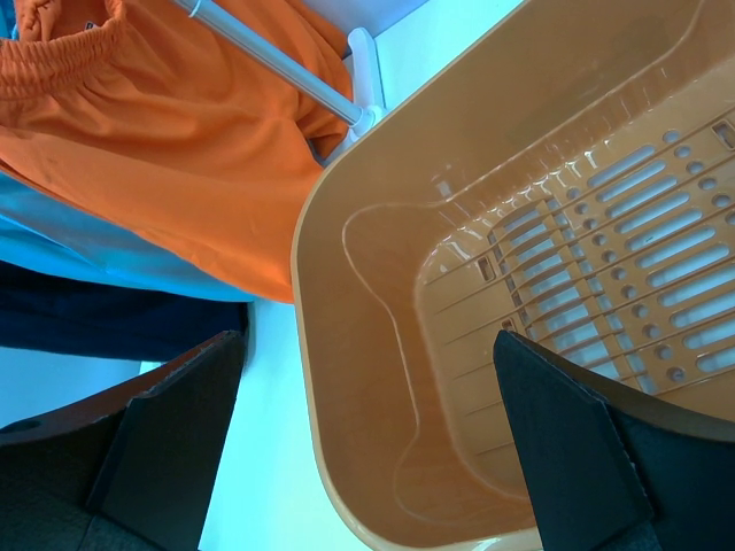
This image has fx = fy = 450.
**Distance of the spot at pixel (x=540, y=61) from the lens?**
0.298 m.

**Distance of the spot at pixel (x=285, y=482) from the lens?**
0.523 m.

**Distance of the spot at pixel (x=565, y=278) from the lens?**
0.352 m.

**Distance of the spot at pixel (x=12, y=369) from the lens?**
0.726 m.

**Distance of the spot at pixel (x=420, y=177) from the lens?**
0.371 m.

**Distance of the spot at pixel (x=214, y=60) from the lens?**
0.502 m.

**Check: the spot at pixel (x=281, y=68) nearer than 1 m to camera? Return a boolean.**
True

